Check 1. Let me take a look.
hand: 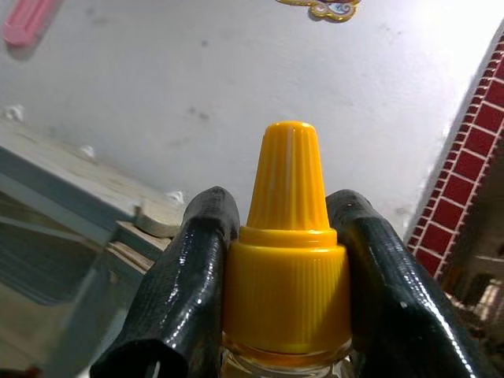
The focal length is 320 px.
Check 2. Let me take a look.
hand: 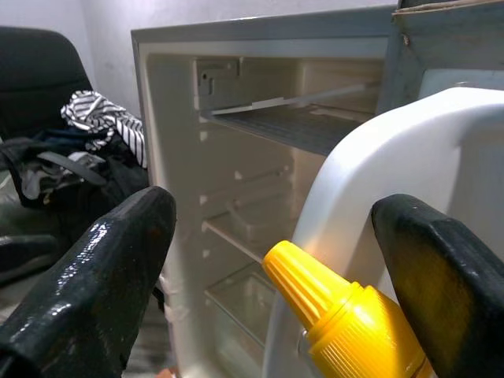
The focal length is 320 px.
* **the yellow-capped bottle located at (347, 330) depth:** 0.076 m.
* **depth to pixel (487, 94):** 0.107 m.
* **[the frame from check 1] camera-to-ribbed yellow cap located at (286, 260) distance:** 0.064 m.
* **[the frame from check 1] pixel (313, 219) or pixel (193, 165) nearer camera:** Pixel (313, 219).
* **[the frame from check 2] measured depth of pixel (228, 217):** 0.642 m.
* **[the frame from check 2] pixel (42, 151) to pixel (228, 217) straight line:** 0.695 m.
